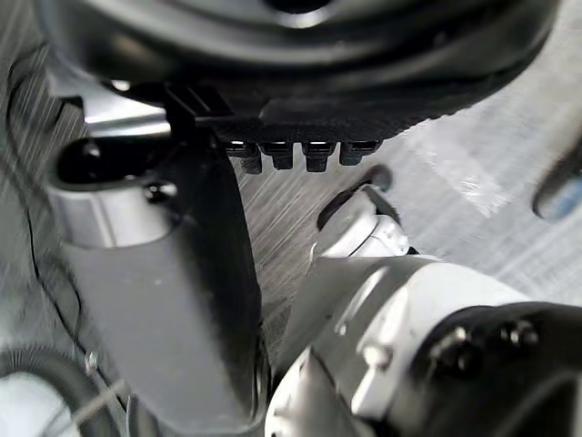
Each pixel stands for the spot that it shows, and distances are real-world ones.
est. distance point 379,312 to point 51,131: 955 mm
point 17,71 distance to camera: 696 mm
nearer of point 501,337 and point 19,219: point 501,337
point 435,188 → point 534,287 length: 304 mm
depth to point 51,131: 719 mm
